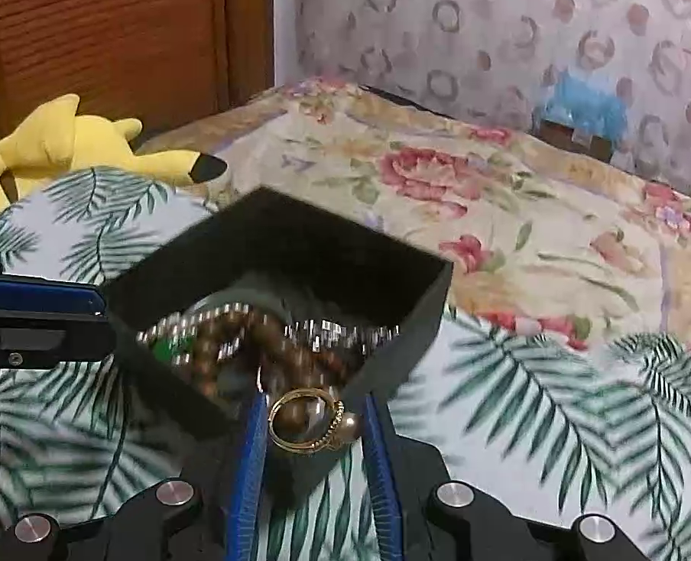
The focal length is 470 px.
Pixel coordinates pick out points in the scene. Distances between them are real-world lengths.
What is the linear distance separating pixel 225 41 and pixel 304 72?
1074 mm

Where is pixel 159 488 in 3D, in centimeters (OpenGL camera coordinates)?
(-3.4, -3.8, -7.6)

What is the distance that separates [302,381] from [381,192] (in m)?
0.826

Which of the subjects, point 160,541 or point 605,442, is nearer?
point 160,541

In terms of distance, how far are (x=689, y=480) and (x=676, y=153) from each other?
6.108ft

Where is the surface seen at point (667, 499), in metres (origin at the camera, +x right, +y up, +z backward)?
(0.167, -0.110, -0.180)

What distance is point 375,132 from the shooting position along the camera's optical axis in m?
1.235

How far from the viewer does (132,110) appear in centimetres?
105.3

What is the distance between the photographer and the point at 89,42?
2.809ft

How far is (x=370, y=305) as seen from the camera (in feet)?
0.851

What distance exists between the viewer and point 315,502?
0.188 metres

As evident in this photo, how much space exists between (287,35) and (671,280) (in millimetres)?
2078

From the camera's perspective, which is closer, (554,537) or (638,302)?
(554,537)

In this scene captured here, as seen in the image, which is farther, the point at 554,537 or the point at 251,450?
the point at 251,450

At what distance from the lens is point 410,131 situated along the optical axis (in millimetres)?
1248

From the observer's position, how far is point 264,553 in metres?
0.168

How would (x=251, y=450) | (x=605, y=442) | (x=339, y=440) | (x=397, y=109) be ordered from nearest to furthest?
1. (x=251, y=450)
2. (x=339, y=440)
3. (x=605, y=442)
4. (x=397, y=109)

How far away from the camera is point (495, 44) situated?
1715mm

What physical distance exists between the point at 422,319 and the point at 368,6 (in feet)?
6.839

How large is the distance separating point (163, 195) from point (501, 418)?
1.023ft

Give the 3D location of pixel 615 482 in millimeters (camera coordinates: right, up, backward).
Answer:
(136, -99, -191)

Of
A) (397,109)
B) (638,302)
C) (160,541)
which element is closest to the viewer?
(160,541)

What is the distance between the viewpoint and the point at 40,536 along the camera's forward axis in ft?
0.193
